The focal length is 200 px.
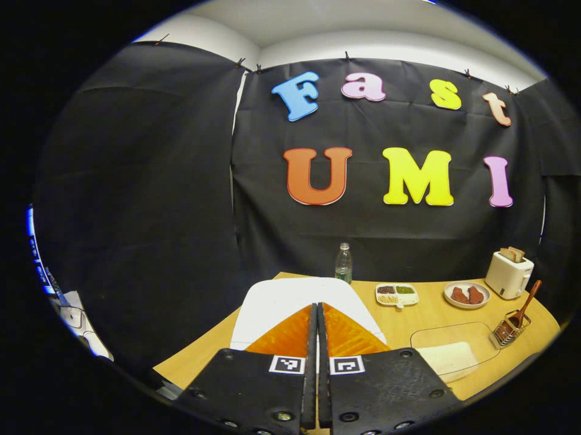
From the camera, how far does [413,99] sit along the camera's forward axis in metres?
0.623

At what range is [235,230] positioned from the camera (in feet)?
3.027

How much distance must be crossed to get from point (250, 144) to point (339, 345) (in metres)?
0.958

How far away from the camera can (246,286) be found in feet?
3.153

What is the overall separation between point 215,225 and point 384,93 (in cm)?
107.3

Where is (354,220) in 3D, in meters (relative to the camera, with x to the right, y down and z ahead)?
(0.264, 0.016, 0.771)

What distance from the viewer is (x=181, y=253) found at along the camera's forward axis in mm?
713

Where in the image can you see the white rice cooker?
(276, 302)

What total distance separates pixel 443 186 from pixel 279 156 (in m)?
0.763

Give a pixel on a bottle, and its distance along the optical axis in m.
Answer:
(343, 263), 0.567 m

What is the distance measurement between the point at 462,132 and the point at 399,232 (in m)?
0.670

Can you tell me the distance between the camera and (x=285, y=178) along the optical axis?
844 mm

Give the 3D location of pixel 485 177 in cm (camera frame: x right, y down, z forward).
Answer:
(86.6, -22.3, 51.9)

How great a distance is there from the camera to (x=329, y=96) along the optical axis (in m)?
0.770

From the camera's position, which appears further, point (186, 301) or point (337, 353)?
point (186, 301)

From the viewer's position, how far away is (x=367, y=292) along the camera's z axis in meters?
0.595

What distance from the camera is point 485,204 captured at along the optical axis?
0.529m

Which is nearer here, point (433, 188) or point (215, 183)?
point (433, 188)

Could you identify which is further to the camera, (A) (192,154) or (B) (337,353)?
(A) (192,154)
